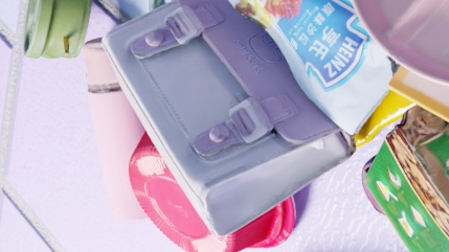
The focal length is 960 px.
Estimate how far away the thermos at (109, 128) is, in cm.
105.6
